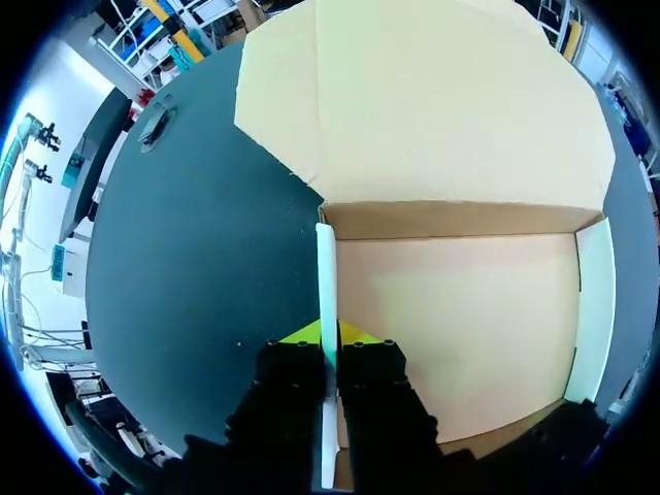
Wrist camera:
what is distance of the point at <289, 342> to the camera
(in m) About 0.082m.
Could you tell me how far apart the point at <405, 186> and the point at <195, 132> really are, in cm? About 24.2cm.
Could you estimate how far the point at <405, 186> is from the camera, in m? About 0.077m.
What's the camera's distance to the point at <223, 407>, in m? About 0.112m.
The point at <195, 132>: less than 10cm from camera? No.
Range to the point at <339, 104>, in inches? About 3.1in.
